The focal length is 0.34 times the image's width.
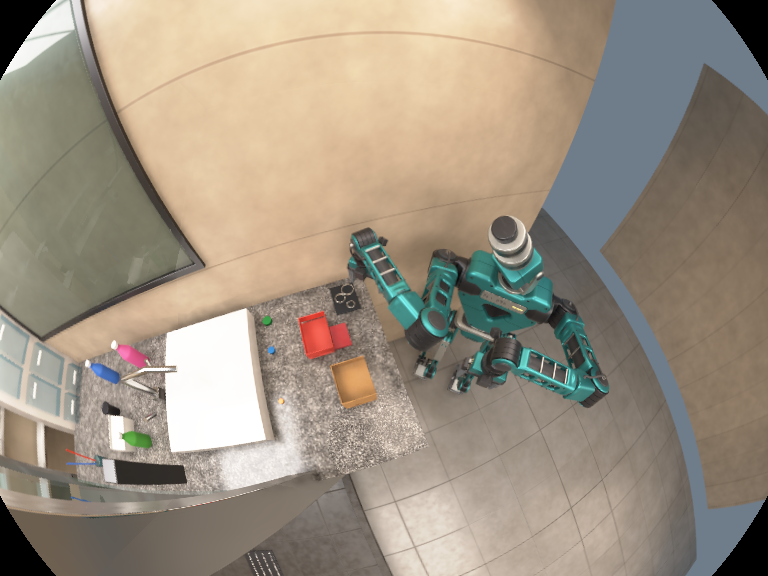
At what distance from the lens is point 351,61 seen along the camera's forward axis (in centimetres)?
43.6

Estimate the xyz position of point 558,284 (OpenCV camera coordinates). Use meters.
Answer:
(1.724, -0.035, 2.207)

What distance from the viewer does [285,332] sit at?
963 mm

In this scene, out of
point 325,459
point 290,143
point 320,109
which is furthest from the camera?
point 325,459

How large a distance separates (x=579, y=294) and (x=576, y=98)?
6.913 feet

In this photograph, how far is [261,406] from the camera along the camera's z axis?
751 millimetres

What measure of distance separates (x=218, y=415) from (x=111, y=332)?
0.772 m

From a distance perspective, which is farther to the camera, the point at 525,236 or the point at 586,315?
the point at 586,315

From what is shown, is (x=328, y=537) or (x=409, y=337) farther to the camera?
(x=328, y=537)

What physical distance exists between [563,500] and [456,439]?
3.502 feet

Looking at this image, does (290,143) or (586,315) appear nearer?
(290,143)

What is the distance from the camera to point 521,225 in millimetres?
491

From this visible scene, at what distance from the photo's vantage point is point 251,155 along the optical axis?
544mm

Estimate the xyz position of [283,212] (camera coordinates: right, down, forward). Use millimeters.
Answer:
(-301, -226, 728)

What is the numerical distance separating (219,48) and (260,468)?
3.827 ft

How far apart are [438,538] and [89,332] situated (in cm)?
230.2

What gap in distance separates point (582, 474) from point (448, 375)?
1441mm

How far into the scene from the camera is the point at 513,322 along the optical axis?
82.3cm

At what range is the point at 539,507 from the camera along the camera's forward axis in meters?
1.164

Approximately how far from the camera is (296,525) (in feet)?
3.649

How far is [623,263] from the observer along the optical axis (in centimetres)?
217.4

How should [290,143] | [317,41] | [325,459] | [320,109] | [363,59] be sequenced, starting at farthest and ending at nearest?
1. [325,459]
2. [290,143]
3. [320,109]
4. [363,59]
5. [317,41]

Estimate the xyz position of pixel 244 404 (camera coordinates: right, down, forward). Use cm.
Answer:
(-46.2, 38.5, 72.8)
